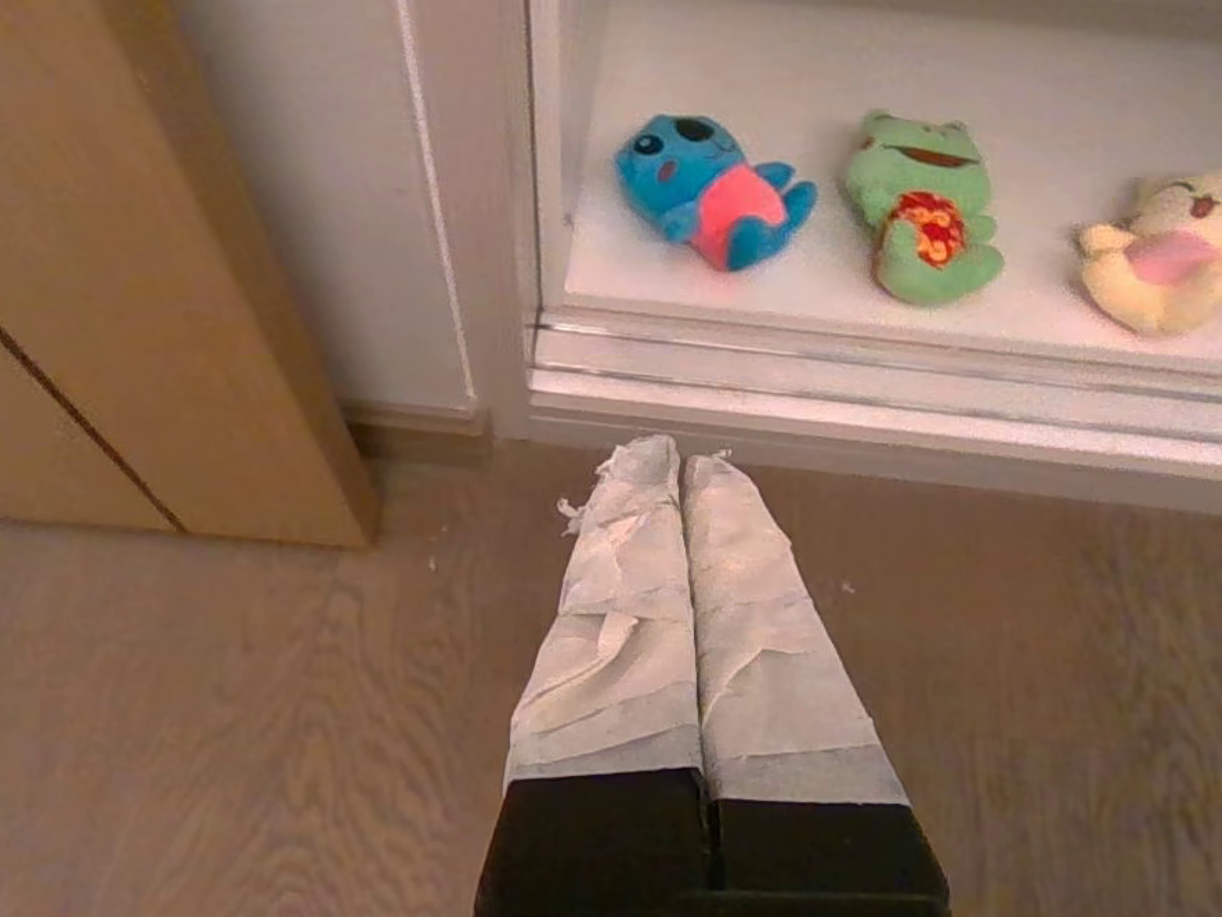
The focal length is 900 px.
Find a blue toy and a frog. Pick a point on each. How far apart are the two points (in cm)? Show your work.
Blue toy: pixel (711, 198), depth ≈ 78.2 cm
Frog: pixel (919, 177), depth ≈ 79.4 cm
Difference in the image plane ≈ 18.9 cm
Depth difference = 79.4 - 78.2 = 1.2 cm
Straight-line distance = √(difference in the image plane² + depth difference²) = √(18.9² + 1.2²) = 18.9 cm
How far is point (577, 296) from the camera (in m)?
0.828
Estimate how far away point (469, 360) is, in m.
0.733
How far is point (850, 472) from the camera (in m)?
0.845
